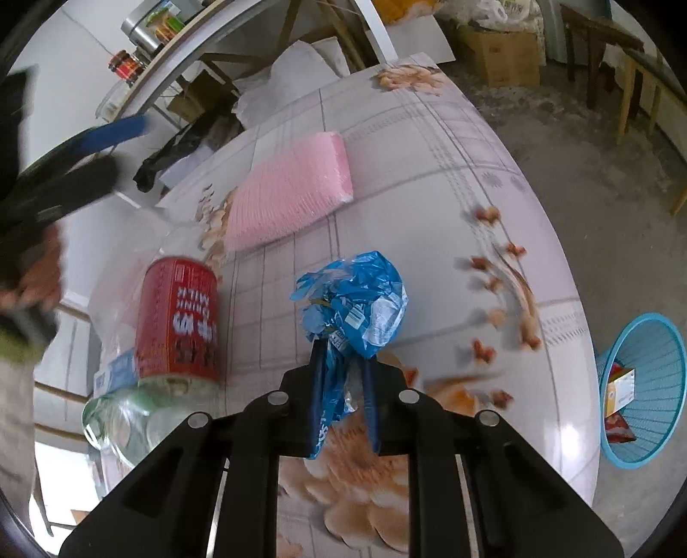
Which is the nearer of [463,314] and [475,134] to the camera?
[463,314]

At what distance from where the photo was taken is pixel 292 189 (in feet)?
0.570

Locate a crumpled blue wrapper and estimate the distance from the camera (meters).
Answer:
(354, 301), 0.108 meters

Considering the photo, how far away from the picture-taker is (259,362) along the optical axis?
16.4 cm

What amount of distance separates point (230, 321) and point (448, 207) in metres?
0.173

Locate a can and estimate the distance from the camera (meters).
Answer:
(178, 318), 0.144 meters

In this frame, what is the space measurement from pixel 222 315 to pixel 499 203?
0.709 ft

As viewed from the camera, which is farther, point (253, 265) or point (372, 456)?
point (253, 265)

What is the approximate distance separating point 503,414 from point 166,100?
1834mm

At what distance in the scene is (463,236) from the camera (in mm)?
130

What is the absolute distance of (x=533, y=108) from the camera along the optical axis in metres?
0.648

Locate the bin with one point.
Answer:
[644, 386]

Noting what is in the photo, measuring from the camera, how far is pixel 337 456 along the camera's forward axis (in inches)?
4.56

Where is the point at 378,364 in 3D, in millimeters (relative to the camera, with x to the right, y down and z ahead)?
(15, 31, 98)

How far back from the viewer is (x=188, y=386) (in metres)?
0.146

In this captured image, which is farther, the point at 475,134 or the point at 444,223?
the point at 475,134

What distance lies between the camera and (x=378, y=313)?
0.107m

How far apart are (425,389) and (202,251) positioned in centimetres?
25.1

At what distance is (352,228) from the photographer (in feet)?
0.552

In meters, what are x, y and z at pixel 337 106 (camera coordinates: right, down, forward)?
(-0.004, -0.199, 0.248)
